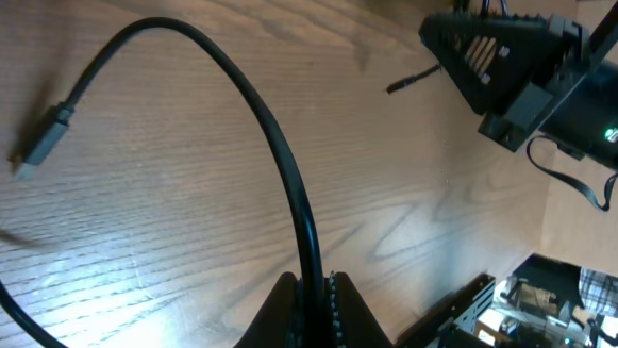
1. Assess if point column 367, row 47 is at a larger distance from the camera than point column 487, row 300.
a. No b. Yes
a. No
2. Is point column 456, row 102 located more distant from the camera compared to point column 251, row 298?
a. No b. Yes
b. Yes
3. the depth at point column 163, row 96?
a. 4.1 inches b. 8.6 inches
b. 8.6 inches
4. Which has the lower depth value, point column 332, row 234 or point column 254, row 184?
a. point column 254, row 184 b. point column 332, row 234
a. point column 254, row 184
